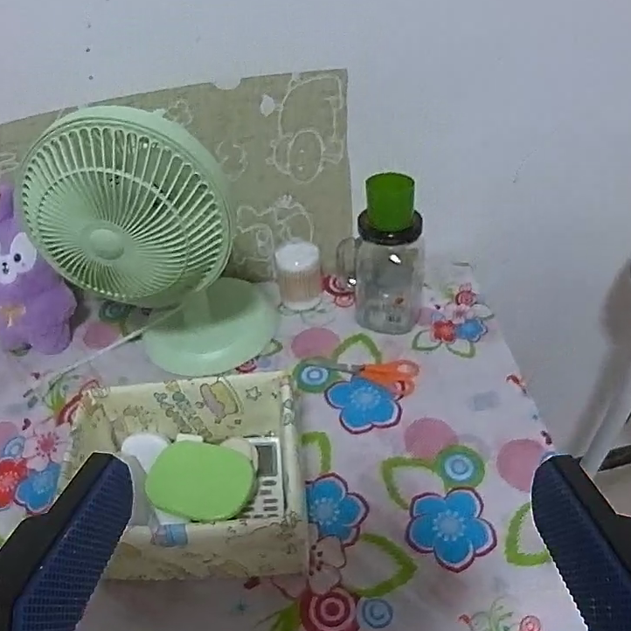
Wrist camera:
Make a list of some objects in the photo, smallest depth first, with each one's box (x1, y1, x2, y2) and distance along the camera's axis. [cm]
fabric storage basket: [68, 371, 309, 580]; 36.6 cm
green desk fan: [16, 106, 278, 377]; 41.9 cm
glass jar with green lid: [336, 172, 424, 334]; 58.6 cm
orange scissors: [331, 359, 420, 398]; 59.1 cm

